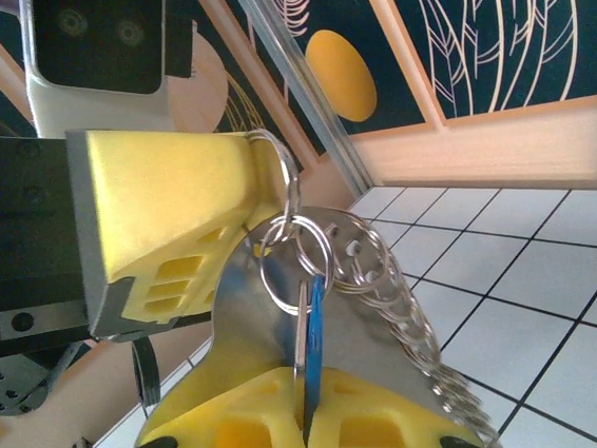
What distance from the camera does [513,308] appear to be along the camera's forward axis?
43.5 cm

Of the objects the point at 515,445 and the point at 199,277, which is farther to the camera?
the point at 515,445

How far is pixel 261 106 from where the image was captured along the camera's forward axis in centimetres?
81.5

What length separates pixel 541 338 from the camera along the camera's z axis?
38.8 cm

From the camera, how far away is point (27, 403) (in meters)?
0.22

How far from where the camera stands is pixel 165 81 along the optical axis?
0.16 m

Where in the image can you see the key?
(314, 314)

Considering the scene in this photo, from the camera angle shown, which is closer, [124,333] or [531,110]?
[124,333]

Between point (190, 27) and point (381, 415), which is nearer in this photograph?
point (381, 415)

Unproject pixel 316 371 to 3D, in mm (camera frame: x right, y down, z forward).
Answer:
(3, 27, 74)

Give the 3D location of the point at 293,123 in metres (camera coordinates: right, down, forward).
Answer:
(-0.010, -0.202, 0.851)

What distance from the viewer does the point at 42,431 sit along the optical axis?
0.67 m

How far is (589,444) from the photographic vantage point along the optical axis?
0.30m

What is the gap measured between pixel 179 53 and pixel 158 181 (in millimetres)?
98

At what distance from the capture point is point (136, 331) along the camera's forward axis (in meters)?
0.12

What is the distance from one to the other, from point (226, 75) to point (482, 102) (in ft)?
1.47

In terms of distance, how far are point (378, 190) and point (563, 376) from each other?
21.66 inches
